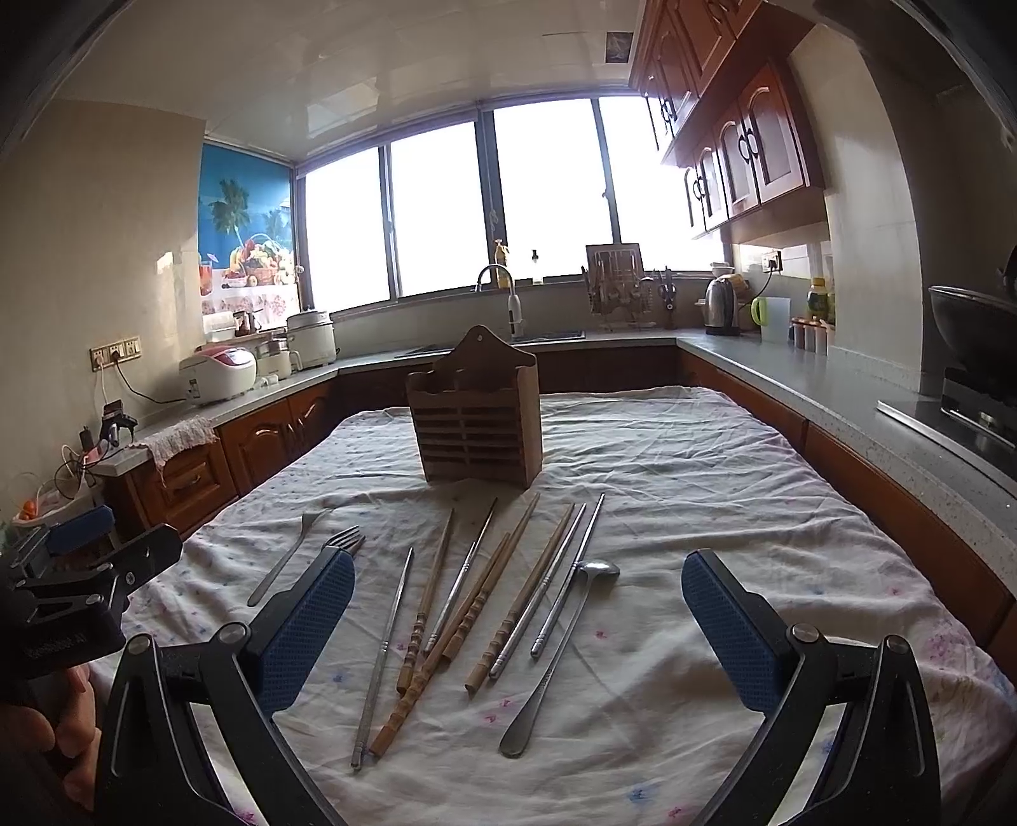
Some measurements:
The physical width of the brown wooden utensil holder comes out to 0.158 m.
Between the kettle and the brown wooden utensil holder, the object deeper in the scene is the kettle.
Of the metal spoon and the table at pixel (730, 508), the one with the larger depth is the table.
